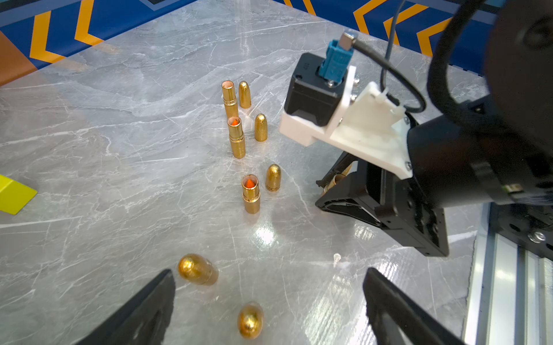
Question: If the jaws kept going straight ahead, would they pass within 40 millimetres of the bullet-shaped cap? Return a boolean.
Answer: True

Question: What is the depth gap between the gripper fingertips and the bullet-shaped cap, along the approach direction only (mm)? Number only.
Answer: 134

